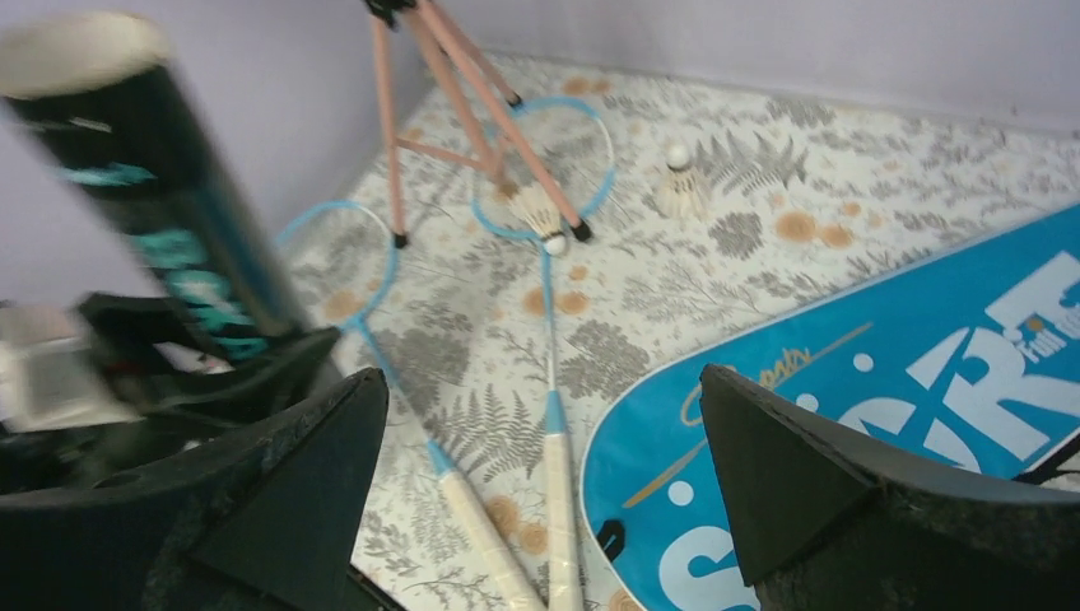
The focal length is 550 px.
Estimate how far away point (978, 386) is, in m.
0.451
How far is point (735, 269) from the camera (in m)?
0.580
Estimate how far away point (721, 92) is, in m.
0.707
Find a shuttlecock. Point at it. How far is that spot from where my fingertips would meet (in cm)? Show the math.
Where the fingertips would meet: at (542, 379), depth: about 14.9 cm
Shuttlecock: at (680, 200), depth: about 61.4 cm
Ahead = object depth - fingertip depth = 61.4 - 14.9 = 46.5 cm
Right of the fingertips: about 15.2 cm
Down from the fingertips: about -14.3 cm
Distance = sqrt(ahead^2 + right^2 + down^2) = sqrt(46.5^2 + 15.2^2 + (-14.3)^2) = 51.0 cm
